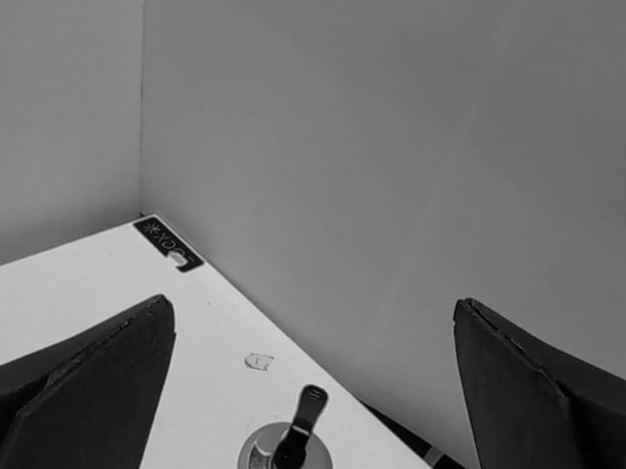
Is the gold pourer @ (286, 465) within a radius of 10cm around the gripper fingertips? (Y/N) Y
